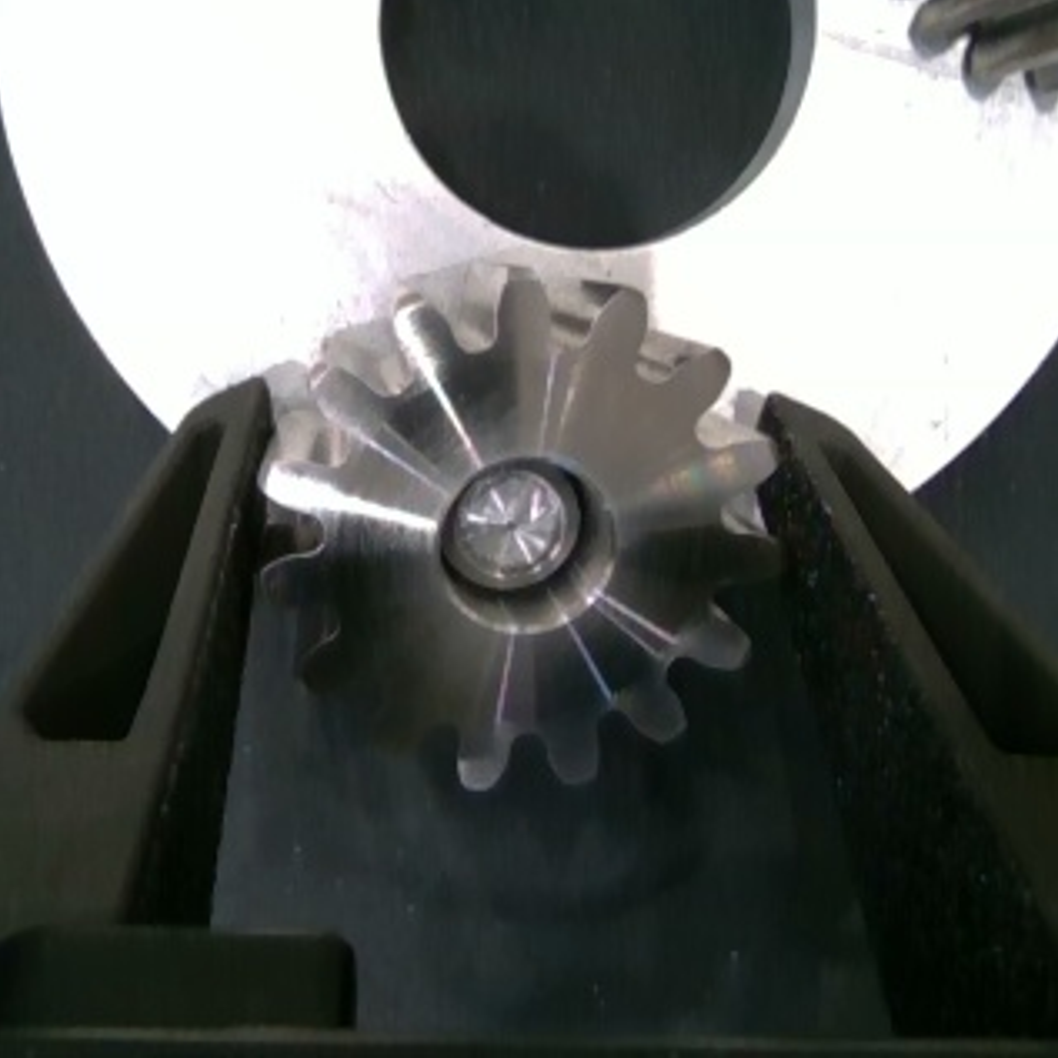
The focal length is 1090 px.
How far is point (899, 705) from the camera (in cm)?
8.7
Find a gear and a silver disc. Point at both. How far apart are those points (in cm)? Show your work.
Gear: pixel (515, 475), depth ≈ 10.5 cm
Silver disc: pixel (241, 205), depth ≈ 12.6 cm
Gap across the image ≈ 4.3 cm
Depth gap = 12.6 - 10.5 = 2.1 cm
Straight-line distance = √(gap across the image² + depth gap²) = √(4.3² + 2.1²) = 4.8 cm
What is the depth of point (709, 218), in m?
0.131
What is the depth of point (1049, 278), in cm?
13.3
